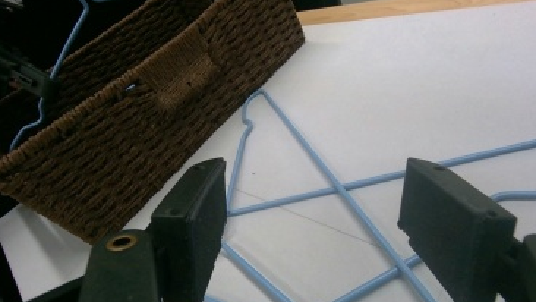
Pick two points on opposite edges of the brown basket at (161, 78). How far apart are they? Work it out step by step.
Physical size ≈ 36.6 cm
Edges: (12, 196), (293, 7)
Apparent size = √((293 − 12)² + (196 − 7)²) = 339 px
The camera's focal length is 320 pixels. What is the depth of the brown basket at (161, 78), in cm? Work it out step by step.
Distance from the camera = focal length × physical size ÷ apparent size = 320 × 36.6 ÷ 339 = 34.5 cm
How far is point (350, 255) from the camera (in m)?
0.207
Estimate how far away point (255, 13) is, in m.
0.381
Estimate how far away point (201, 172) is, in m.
0.093
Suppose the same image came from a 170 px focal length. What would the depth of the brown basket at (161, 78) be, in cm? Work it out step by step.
Distance from the camera = focal length × physical size ÷ apparent size = 170 × 36.6 ÷ 339 = 18.4 cm
